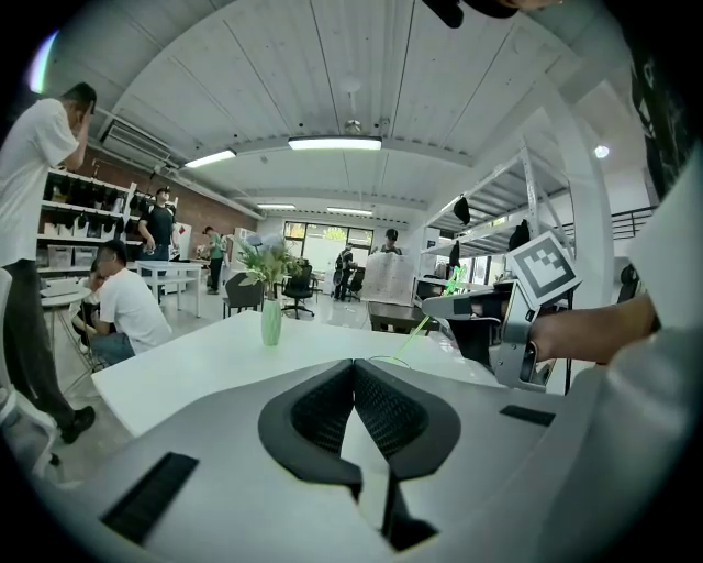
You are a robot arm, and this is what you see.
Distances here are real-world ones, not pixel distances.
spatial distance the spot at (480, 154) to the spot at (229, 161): 5.33 m
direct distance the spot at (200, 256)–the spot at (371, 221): 5.35 m
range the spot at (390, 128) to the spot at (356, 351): 3.09 m
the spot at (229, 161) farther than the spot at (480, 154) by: 1.03 m
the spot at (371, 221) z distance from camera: 5.31 m
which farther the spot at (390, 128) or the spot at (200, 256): the spot at (200, 256)
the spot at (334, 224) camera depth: 5.37 m
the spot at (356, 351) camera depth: 0.54 m
